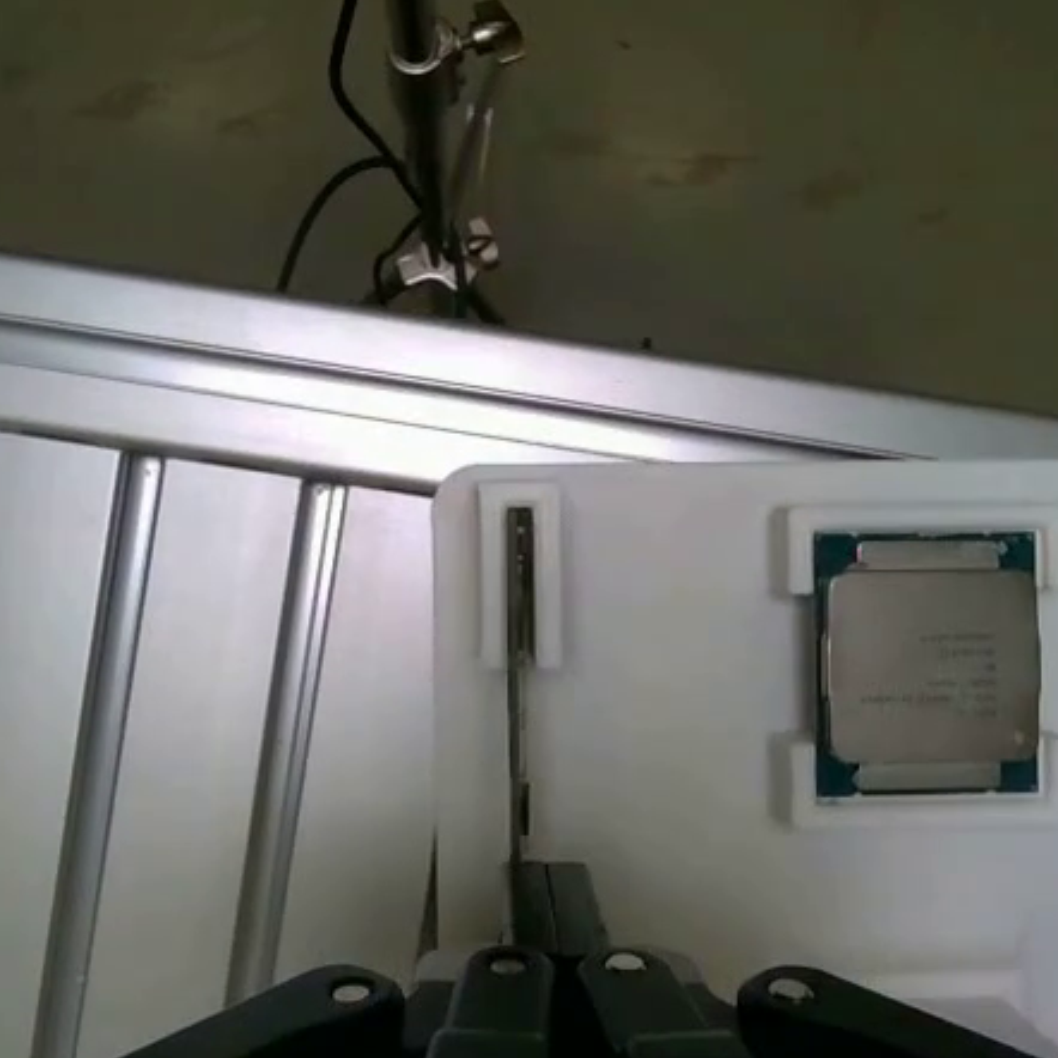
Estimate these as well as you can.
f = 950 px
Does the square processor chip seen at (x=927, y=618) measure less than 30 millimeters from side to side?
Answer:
no
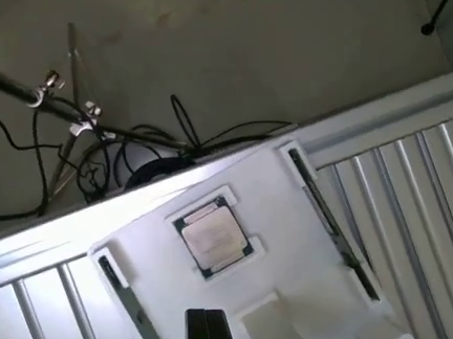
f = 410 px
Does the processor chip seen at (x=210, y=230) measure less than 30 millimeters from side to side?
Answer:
no
